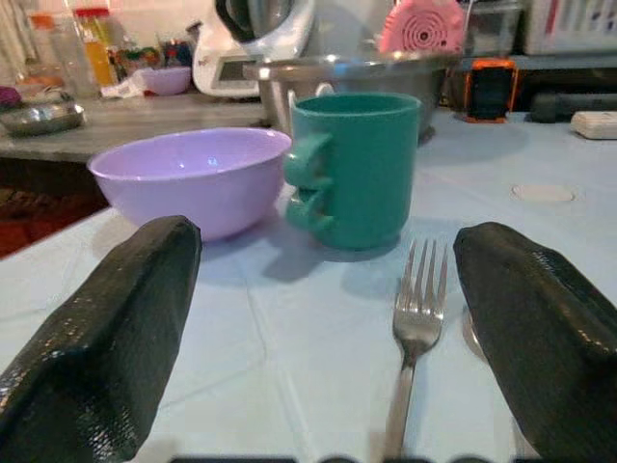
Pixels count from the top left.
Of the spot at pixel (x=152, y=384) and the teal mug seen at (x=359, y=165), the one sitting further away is the teal mug seen at (x=359, y=165).
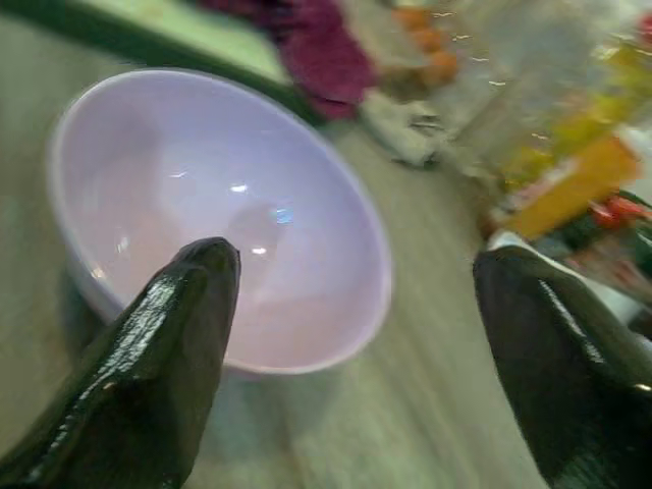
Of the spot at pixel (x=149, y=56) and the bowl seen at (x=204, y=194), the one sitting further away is the spot at pixel (x=149, y=56).
